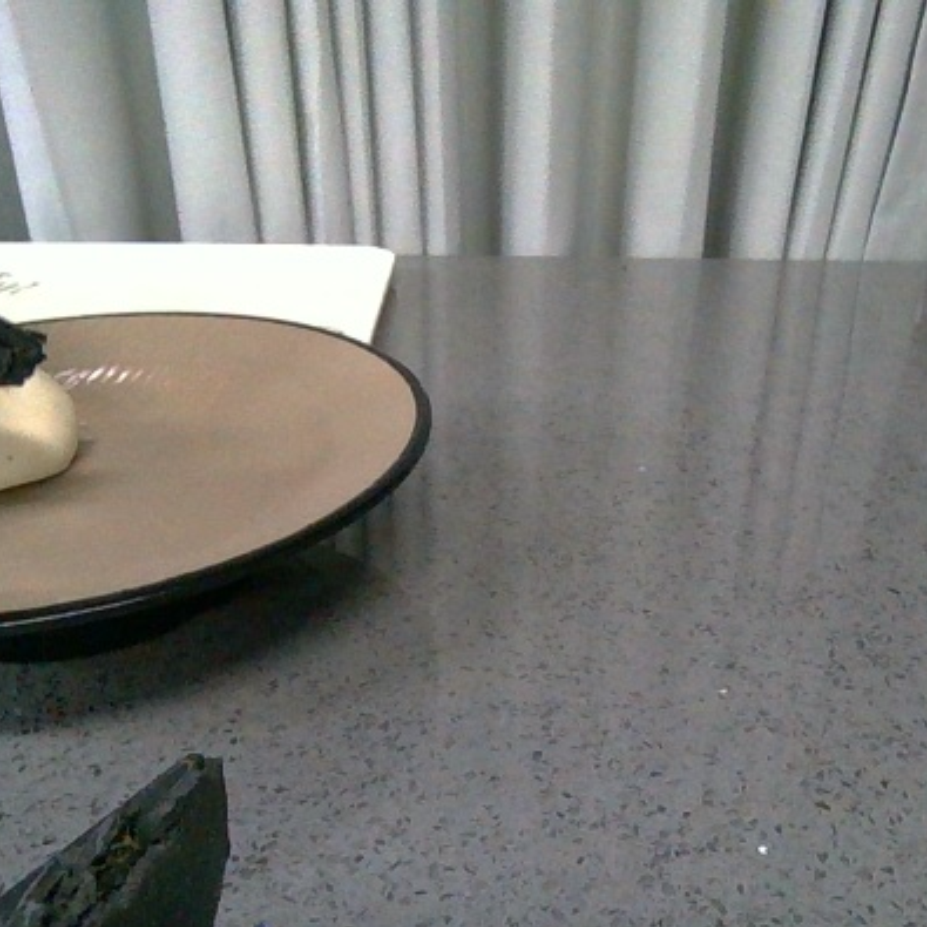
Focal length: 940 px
The distance separating the plate at (240, 435) from the fingertips is 26.1 cm.
